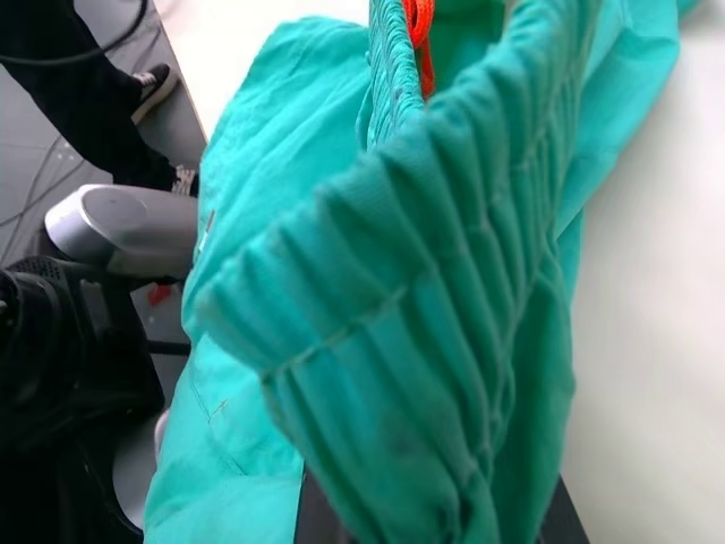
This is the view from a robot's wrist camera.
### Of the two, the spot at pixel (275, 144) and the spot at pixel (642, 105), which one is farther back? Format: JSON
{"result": "spot at pixel (275, 144)"}

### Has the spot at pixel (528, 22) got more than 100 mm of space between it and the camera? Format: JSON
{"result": false}

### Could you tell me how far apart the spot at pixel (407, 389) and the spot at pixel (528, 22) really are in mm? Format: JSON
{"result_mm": 54}

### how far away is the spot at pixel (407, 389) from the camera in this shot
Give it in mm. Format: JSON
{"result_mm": 54}

